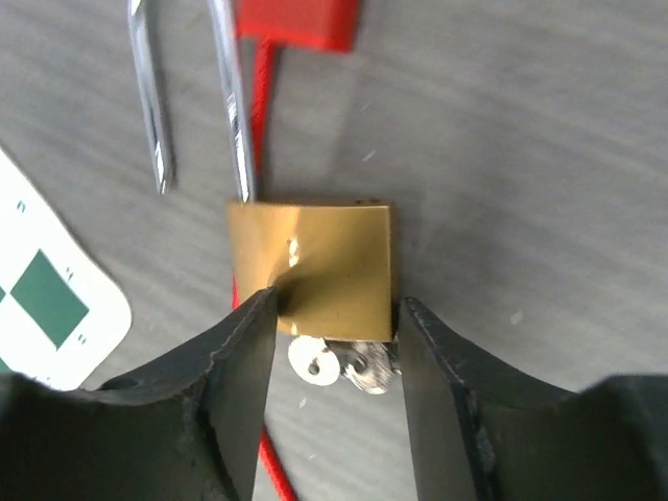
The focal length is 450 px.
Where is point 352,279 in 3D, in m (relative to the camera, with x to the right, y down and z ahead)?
(0.006, 0.009, 0.141)

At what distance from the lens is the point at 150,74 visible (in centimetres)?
16.6

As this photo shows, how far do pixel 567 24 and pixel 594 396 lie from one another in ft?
0.376

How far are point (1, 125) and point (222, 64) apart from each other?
116 mm

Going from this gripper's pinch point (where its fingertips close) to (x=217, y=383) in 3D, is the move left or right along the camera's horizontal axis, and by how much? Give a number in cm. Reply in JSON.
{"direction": "left", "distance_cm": 2.1}

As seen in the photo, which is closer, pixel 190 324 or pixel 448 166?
pixel 448 166

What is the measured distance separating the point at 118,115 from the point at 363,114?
99 millimetres

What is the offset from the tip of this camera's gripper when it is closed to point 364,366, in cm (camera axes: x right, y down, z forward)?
(1.0, 2.3, 0.6)

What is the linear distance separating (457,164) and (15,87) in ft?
0.602

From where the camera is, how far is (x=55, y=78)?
181 millimetres

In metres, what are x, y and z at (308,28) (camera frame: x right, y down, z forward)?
(-0.007, -0.062, 0.126)

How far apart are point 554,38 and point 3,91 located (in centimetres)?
21.2

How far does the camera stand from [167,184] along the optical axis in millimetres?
175

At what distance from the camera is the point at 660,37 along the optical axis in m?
0.112

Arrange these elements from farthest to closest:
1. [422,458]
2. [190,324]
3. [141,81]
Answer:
1. [190,324]
2. [141,81]
3. [422,458]

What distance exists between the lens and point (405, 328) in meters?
0.132

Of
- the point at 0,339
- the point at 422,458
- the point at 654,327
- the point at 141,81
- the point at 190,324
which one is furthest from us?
the point at 0,339

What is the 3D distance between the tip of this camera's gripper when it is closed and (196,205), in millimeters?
68

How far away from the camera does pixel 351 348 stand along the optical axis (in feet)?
0.507

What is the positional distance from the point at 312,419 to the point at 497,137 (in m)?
0.125

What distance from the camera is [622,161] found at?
121 millimetres

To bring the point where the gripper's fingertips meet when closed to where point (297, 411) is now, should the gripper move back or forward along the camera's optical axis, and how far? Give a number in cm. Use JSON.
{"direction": "forward", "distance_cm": 3.2}

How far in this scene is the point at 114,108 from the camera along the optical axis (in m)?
0.175

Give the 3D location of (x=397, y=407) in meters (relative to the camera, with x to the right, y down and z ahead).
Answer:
(0.023, 0.058, 0.165)

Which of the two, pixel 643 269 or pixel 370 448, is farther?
pixel 370 448

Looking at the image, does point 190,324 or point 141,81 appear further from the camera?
point 190,324

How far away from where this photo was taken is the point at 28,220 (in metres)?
0.205
